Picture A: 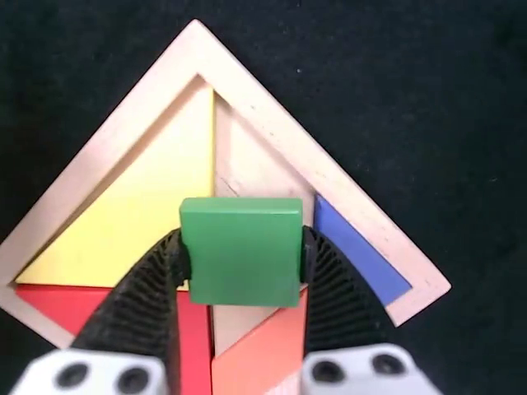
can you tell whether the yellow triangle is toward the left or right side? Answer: left
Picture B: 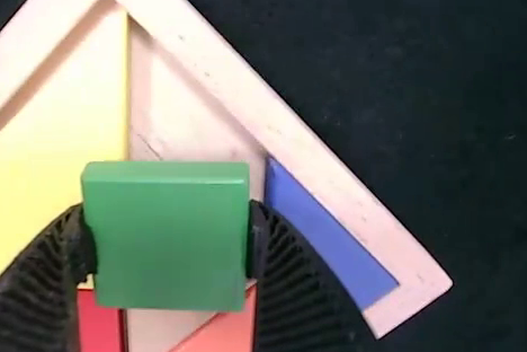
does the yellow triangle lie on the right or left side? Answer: left
